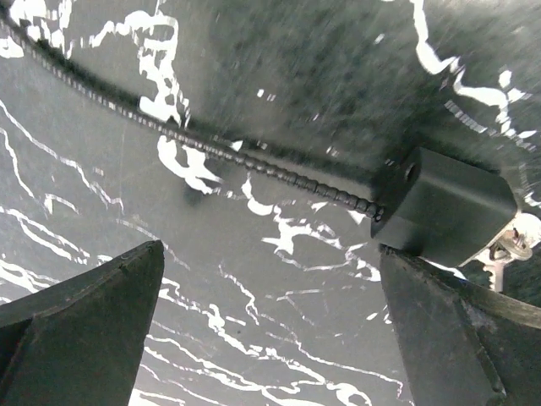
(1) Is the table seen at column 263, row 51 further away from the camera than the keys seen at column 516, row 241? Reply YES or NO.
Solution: NO
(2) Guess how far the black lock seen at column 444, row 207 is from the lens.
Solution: 11.0 centimetres
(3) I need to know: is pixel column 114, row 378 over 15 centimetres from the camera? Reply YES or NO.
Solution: NO
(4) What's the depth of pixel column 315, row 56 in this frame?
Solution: 10.6 centimetres
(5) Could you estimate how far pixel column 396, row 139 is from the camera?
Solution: 11.8 centimetres
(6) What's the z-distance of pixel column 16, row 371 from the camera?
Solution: 6.6 centimetres
